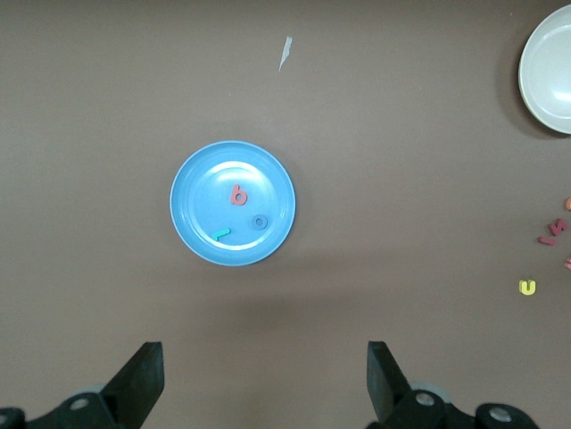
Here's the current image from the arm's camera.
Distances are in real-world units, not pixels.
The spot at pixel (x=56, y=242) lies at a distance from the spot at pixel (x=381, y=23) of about 64 cm.
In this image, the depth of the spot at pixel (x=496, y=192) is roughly 57 cm.
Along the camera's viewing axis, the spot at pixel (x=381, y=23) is 54 cm out.
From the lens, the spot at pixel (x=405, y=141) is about 56 cm away.
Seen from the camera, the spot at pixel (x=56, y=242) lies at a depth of 57 cm.
